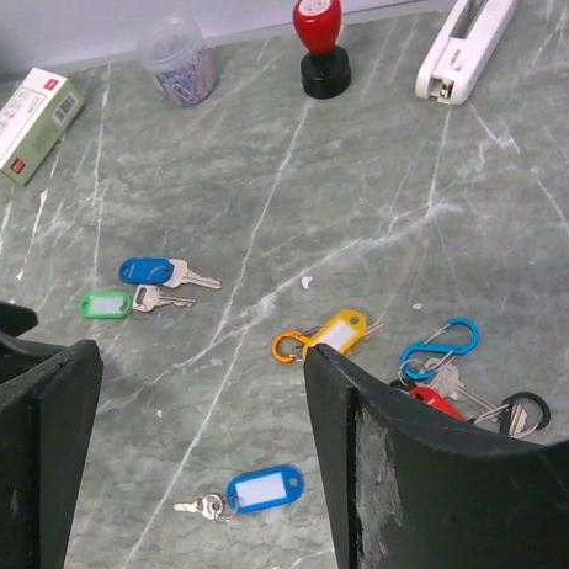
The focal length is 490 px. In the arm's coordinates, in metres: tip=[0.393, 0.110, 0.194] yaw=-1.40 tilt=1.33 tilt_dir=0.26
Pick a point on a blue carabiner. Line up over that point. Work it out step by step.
Blue carabiner: pixel (431, 347)
Where the gripper would land: (308, 434)
Offset right in the image ~ 0.081 m
Offset up in the image ~ 0.048 m
Image right, in the arm's axes = (cos(yaw), sin(yaw)) = (cos(-1.40), sin(-1.40)) = (0.170, -0.985)
Image up, in the arm's axes = (-sin(yaw), cos(yaw)) = (0.985, 0.170)
Move = offset right * image right + offset up * image up = 0.081 * (0.170, -0.985) + 0.048 * (0.985, 0.170) = (0.061, -0.072) m
New position = tip + move = (0.393, 0.110) + (0.061, -0.072) = (0.454, 0.038) m
Distance to move = sqrt(0.061**2 + (-0.072)**2) = 0.094 m
Lined up before the move (within 0.02 m)? 0.094 >= 0.02, so no
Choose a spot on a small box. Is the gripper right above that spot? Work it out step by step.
Small box: pixel (43, 105)
Where the gripper would land: (308, 434)
Offset right in the image ~ -0.225 m
Offset up in the image ~ 0.309 m
Image right, in the arm's axes = (cos(yaw), sin(yaw)) = (cos(-1.40), sin(-1.40)) = (0.170, -0.985)
Image up, in the arm's axes = (-sin(yaw), cos(yaw)) = (0.985, 0.170)
Move = offset right * image right + offset up * image up = -0.225 * (0.170, -0.985) + 0.309 * (0.985, 0.170) = (0.266, 0.274) m
New position = tip + move = (0.393, 0.110) + (0.266, 0.274) = (0.659, 0.384) m
Distance to move = sqrt(0.266**2 + 0.274**2) = 0.382 m
Lined up (within 0.02 m)? 0.382 >= 0.02, so no
